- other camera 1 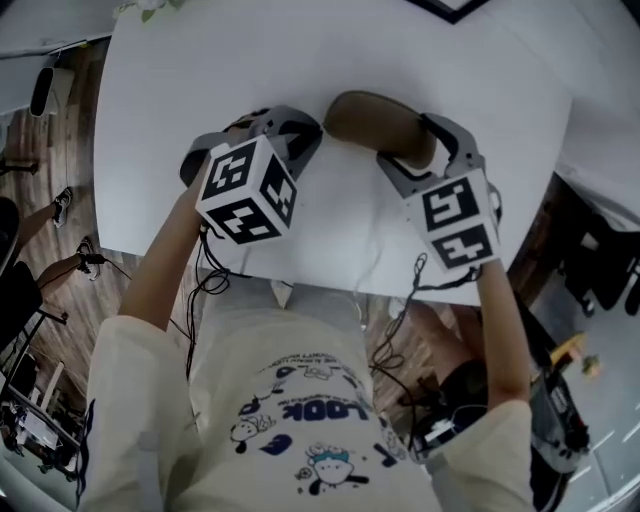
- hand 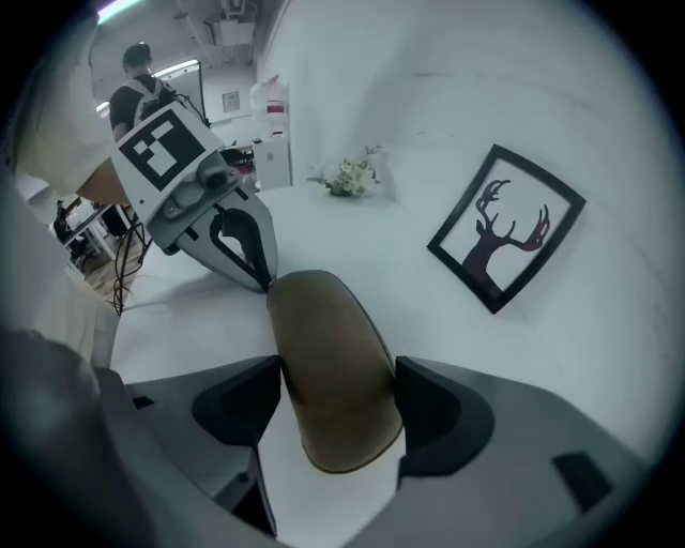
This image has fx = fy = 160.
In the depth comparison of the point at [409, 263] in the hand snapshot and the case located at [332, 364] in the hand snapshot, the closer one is the case located at [332, 364] in the hand snapshot.
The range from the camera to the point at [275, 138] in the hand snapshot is 107.5 cm.
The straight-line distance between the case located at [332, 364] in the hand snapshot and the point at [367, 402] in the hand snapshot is 2.8 cm.
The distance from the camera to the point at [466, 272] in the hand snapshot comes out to 20.9 cm.
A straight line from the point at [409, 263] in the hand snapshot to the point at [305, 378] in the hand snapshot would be 21.7 cm long.
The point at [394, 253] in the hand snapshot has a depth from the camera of 25.2 cm.
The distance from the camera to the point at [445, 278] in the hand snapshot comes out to 22.0 cm.
